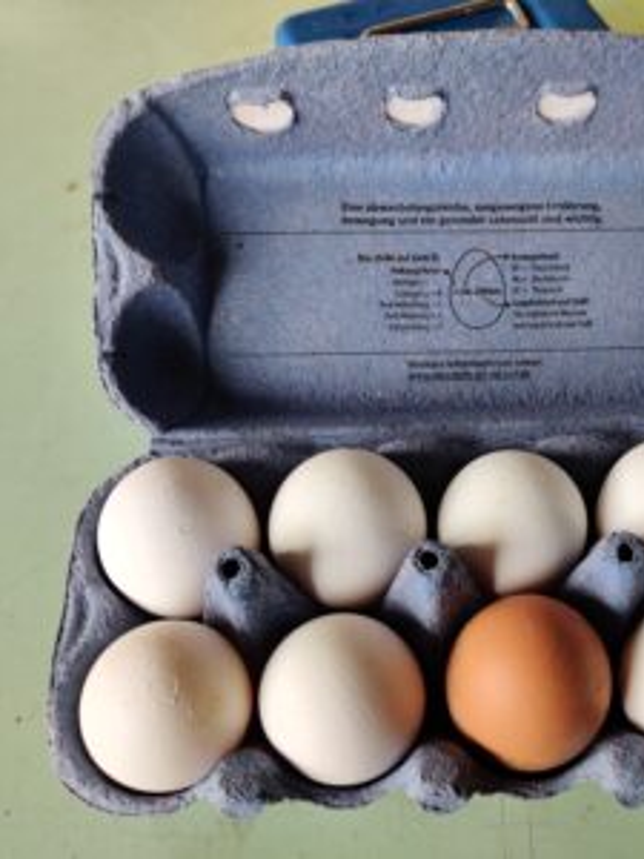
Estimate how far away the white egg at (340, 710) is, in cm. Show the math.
Endpoints: (340, 613), (340, 787)
True size ≈ 4.6 cm
Size in the image = 787 − 613 = 174 px
Focal length ≈ 890 px
Depth = focal length × true size / size in the image = 890 × 4.6 / 174 = 23.5 cm
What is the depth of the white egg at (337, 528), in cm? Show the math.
Endpoints: (400, 468), (294, 578)
True size ≈ 4.5 cm
Size in the image = √((400 − 294)² + (578 − 468)²) = 153 px
Depth = focal length × true size / size in the image = 890 × 4.5 / 153 = 26.2 cm
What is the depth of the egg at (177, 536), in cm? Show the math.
Endpoints: (96, 536), (260, 536)
True size ≈ 4.8 cm
Size in the image = 260 − 96 = 164 px
Depth = focal length × true size / size in the image = 890 × 4.8 / 164 = 26.0 cm
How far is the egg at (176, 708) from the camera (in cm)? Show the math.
Endpoints: (77, 706), (253, 706)
True size ≈ 4.7 cm
Size in the image = 253 − 77 = 176 px
Depth = focal length × true size / size in the image = 890 × 4.7 / 176 = 23.8 cm
